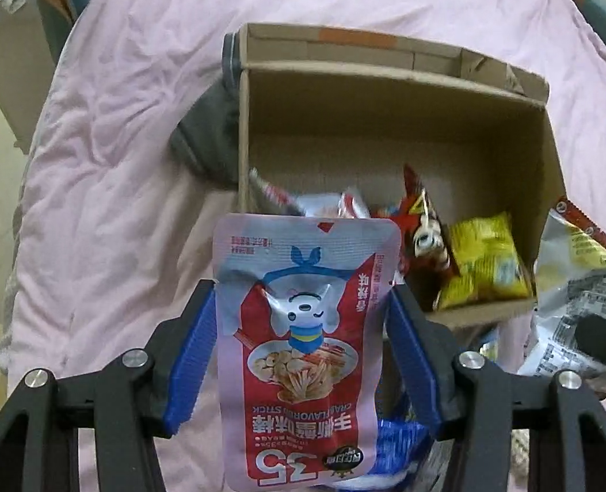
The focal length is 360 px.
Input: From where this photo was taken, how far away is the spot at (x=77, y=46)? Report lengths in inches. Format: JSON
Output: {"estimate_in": 12.0}
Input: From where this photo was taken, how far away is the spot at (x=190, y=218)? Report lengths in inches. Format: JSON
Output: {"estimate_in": 12.5}
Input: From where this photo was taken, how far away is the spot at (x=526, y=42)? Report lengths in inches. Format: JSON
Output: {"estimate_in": 23.7}
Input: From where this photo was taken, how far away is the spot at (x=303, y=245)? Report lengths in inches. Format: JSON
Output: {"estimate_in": 4.3}
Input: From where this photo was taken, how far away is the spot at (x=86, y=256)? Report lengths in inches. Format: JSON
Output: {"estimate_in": 11.1}
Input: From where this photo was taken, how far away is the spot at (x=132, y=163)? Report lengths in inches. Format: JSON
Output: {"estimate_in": 13.0}
